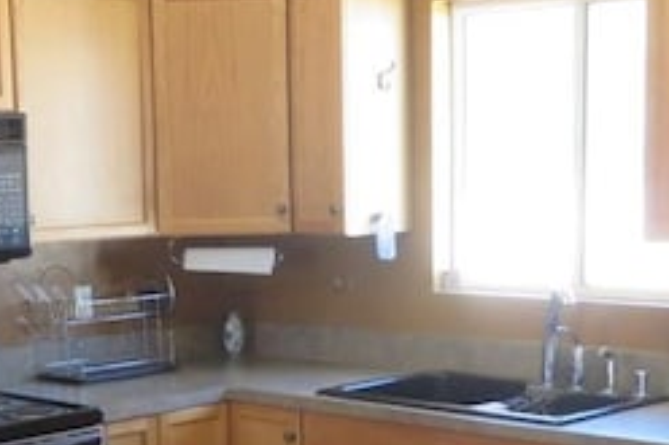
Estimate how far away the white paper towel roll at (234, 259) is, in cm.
503.1
